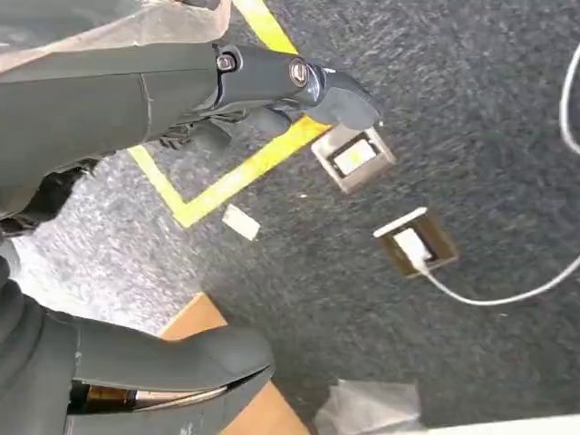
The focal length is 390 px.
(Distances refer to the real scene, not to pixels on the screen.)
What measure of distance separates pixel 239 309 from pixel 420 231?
513 millimetres

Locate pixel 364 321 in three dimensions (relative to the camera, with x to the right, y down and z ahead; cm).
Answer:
(16.3, 22.9, 86.2)

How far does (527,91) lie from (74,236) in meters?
1.20

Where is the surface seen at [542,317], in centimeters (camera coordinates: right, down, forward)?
(44.7, 17.8, 70.5)

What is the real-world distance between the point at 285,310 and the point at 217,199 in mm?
313

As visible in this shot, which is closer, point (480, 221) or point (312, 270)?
point (480, 221)

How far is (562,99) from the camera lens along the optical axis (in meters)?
0.56

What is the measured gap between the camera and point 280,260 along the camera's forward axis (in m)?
0.88

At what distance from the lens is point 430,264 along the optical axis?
2.443ft

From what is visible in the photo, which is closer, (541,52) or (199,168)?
(541,52)

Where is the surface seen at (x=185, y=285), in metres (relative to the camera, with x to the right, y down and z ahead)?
(-0.289, 0.189, 1.054)

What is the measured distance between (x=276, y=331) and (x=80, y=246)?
0.68m

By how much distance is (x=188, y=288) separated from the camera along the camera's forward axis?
1.05m

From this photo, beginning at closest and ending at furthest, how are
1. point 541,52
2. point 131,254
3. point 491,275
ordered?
point 541,52 < point 491,275 < point 131,254

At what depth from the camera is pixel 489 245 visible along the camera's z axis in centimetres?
68.8

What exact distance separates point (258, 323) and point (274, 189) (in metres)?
0.39

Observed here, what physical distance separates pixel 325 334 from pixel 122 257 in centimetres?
62.9

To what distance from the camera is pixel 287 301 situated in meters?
0.93

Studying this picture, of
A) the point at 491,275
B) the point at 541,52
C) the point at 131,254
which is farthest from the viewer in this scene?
the point at 131,254

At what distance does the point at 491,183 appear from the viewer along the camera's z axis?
64.6cm

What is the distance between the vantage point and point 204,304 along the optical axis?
1.02 meters

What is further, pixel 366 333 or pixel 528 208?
pixel 366 333

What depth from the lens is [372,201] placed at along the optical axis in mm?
739
